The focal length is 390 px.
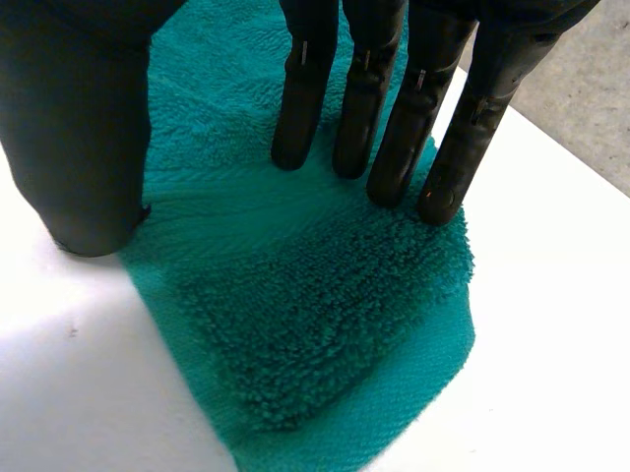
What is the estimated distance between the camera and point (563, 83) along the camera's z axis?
55.2 cm

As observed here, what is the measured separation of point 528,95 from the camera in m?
0.587

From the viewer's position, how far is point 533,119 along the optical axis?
1.925 ft

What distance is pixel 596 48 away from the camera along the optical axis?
1.706ft

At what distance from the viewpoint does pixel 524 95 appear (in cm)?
59.1

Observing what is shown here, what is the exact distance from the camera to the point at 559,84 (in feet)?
1.821

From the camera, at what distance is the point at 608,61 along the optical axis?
0.512 m

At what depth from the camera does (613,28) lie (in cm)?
50.4
